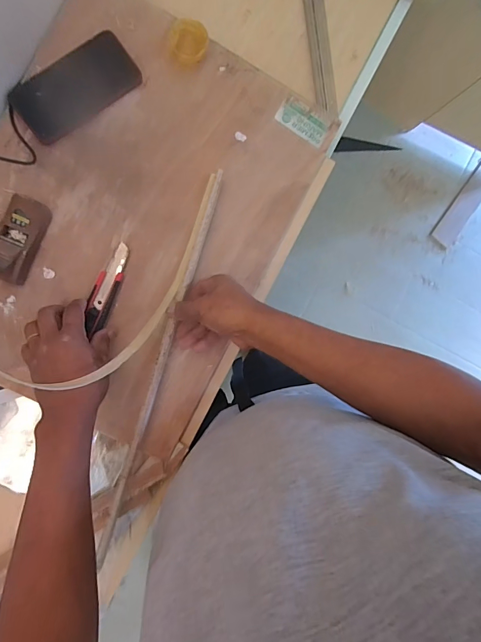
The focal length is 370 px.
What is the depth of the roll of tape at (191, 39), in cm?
49.4
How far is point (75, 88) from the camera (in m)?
0.478
